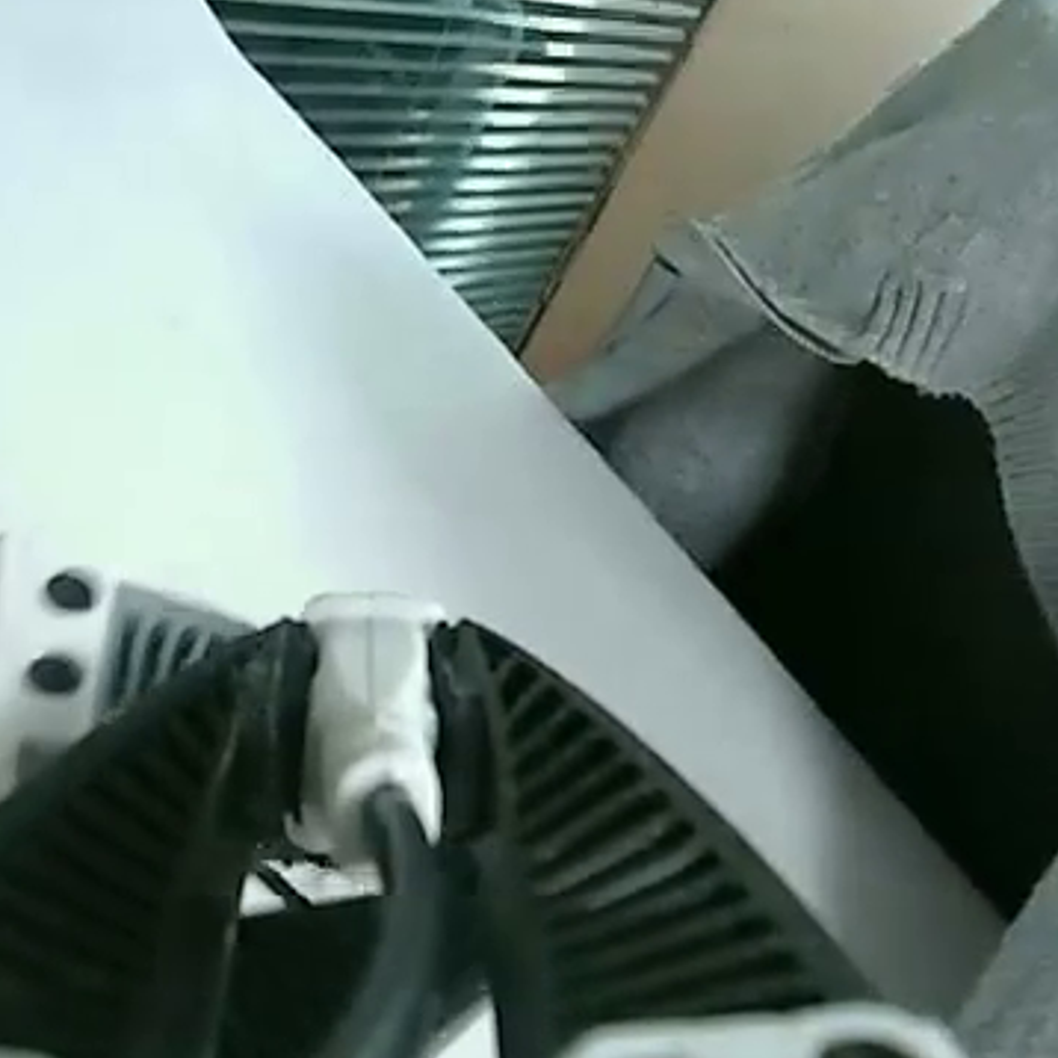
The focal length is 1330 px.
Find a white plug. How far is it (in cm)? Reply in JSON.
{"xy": [367, 716], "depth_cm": 11.9}
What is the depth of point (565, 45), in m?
1.147
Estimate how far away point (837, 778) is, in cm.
51.6
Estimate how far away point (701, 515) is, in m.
0.614
